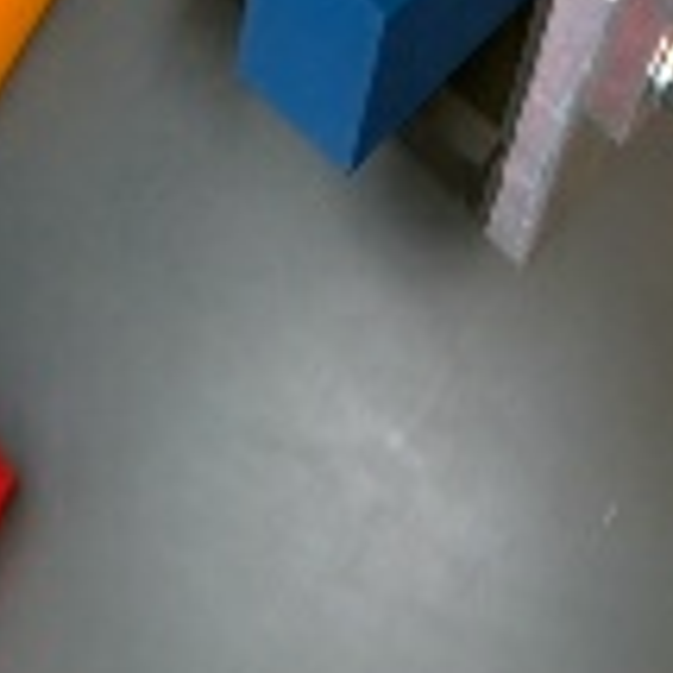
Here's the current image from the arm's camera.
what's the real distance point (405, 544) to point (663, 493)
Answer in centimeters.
6.1

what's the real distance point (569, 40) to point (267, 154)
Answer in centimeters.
16.6

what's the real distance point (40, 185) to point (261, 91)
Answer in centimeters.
11.6

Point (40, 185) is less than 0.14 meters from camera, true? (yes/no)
no

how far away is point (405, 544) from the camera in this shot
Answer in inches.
10.0

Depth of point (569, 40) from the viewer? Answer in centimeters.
11.5

